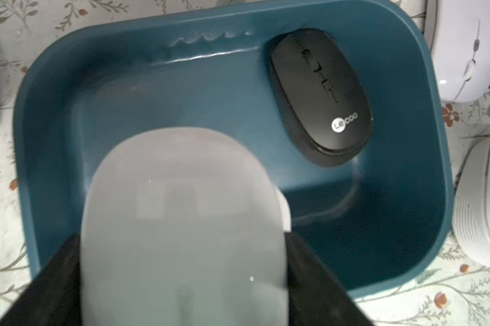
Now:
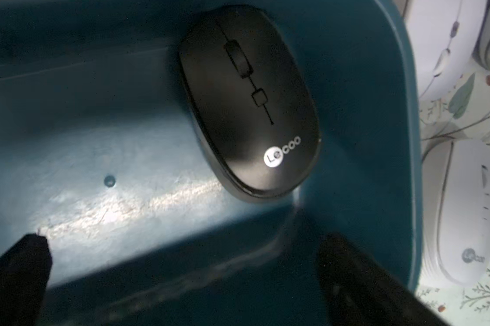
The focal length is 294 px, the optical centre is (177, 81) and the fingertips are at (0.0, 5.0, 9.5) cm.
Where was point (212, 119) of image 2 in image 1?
[294, 98]
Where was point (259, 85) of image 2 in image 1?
[326, 76]
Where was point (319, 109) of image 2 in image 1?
[370, 98]
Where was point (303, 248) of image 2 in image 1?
[361, 210]
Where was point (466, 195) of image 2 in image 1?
out of view
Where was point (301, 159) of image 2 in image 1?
[358, 129]
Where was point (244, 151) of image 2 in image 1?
[317, 119]
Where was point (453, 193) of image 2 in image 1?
out of view
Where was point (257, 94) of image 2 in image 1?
[325, 82]
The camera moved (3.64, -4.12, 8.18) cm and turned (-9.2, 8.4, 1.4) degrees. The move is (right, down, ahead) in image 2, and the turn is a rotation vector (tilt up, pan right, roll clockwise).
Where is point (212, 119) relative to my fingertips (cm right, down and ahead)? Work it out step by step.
In image 1: (294, 98)
Lens distortion: small
Without the rotation = (294, 98) rotated by (9.2, -8.4, -1.4) degrees = (247, 49)
Shift in y = 49 - 119 = -70 px
Pixels from centre = 49 - 81 = -32 px
Depth = (focal length * move down - pixels from centre * move ahead) / shift = (294 * (-4.12) - (-32) * 8.18) / (-70) = (-1211.28 - (-261.76)) / (-70) = -949.52 / (-70) = 13.6 cm
Right of the camera = (x - centre x) * depth / focal length = (212 - 177) * 13.6 / 294 = 1.6 cm
Down from the camera = (y - centre y) * depth / focal length = (119 - 81) * 13.6 / 294 = 1.8 cm
Offset = (right, down, depth) - fingertips = (1.6, 1.8, 13.6) - (0.0, 5.0, 9.5) = (1.6, -3.2, 4.1) cm
If I closed now, would that point be between the fingertips? no
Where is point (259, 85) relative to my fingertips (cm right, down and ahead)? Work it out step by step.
In image 1: (326, 76)
Lens distortion: small
Without the rotation = (326, 76) rotated by (9.2, -8.4, -1.4) degrees = (276, 27)
Shift in y = 27 - 85 = -58 px
Pixels from centre = 27 - 81 = -54 px
Depth = (focal length * move down - pixels from centre * move ahead) / shift = (294 * (-4.12) - (-54) * 8.18) / (-58) = (-1211.28 - (-441.72)) / (-58) = -769.56 / (-58) = 13.3 cm
Right of the camera = (x - centre x) * depth / focal length = (259 - 177) * 13.3 / 294 = 3.7 cm
Down from the camera = (y - centre y) * depth / focal length = (85 - 81) * 13.3 / 294 = 0.2 cm
Offset = (right, down, depth) - fingertips = (3.7, 0.2, 13.3) - (0.0, 5.0, 9.5) = (3.7, -4.8, 3.8) cm
If I closed now, would that point be between the fingertips? no
